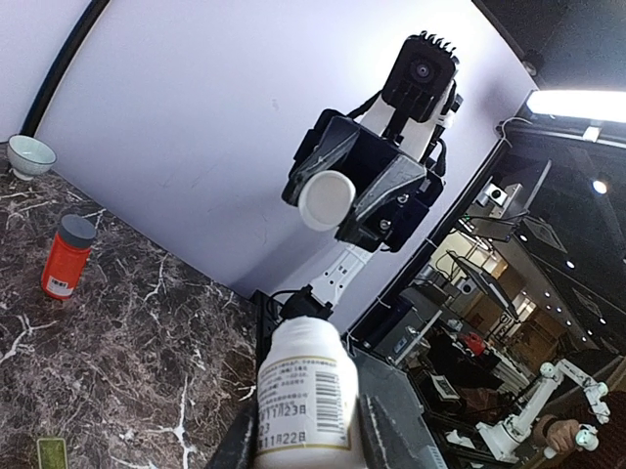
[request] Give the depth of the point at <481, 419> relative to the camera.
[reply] 271.5 cm
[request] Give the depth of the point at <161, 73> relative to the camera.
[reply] 63.7 cm
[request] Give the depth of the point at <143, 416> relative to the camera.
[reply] 32.0 cm
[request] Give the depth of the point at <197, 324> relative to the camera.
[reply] 54.7 cm
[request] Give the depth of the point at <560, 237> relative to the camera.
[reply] 395.7 cm
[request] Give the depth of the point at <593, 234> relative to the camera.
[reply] 323.0 cm
